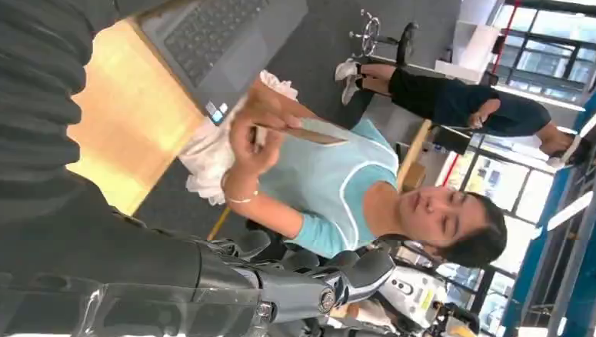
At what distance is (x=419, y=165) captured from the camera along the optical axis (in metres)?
2.896

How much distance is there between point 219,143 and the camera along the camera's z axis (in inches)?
37.87

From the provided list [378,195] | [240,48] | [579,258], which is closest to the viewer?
[240,48]

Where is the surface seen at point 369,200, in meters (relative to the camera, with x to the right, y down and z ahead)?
(0.180, 0.080, 0.832)

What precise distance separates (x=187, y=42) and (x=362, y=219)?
0.568m

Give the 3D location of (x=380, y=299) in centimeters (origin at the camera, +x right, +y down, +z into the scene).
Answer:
(50.0, 79.5, 199.9)

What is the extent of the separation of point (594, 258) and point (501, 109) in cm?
299.1

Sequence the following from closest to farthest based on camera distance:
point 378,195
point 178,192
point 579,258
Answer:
point 378,195, point 178,192, point 579,258

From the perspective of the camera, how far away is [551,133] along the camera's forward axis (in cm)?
215.9

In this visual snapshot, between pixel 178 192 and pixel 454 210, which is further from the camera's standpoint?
pixel 178 192

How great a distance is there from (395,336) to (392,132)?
1.832m

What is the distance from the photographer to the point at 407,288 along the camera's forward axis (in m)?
1.928

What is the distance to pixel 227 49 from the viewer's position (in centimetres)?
60.3

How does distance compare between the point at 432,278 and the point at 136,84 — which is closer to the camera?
the point at 136,84

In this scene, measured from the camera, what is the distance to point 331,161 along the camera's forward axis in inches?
33.53

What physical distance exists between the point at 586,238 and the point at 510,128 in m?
2.863

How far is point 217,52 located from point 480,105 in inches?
83.17

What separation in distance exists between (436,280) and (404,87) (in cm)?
143.6

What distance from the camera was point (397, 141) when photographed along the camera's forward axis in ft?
10.071

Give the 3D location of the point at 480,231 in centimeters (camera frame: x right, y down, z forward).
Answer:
(38.5, 13.2, 69.0)

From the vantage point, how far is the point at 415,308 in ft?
6.229

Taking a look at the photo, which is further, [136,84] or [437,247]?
[437,247]

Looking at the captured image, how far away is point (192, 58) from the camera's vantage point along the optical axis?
549mm
